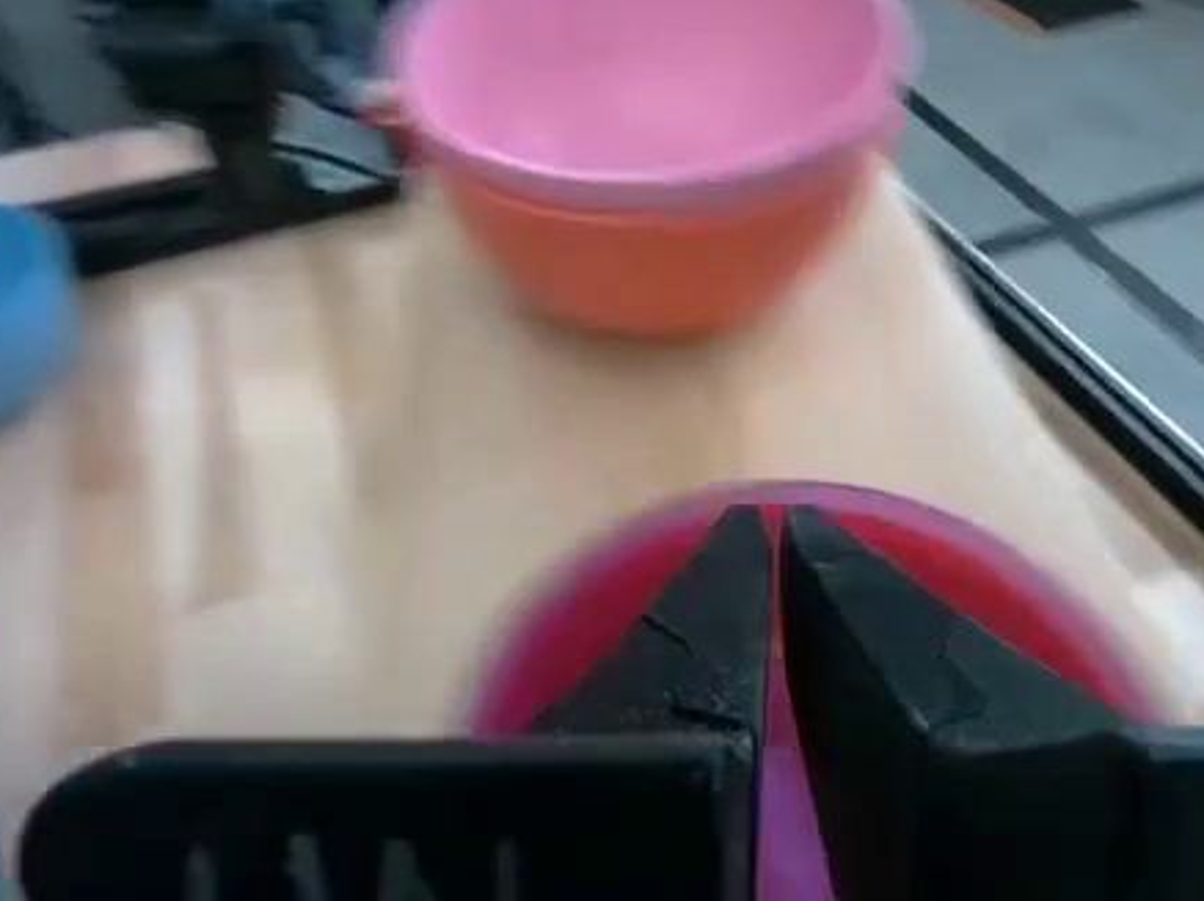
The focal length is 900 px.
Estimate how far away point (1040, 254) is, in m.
1.966
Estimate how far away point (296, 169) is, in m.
0.586
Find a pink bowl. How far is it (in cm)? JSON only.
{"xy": [648, 61], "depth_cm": 31.5}
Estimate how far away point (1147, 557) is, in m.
0.410
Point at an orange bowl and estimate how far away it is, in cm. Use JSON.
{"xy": [626, 271], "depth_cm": 23.6}
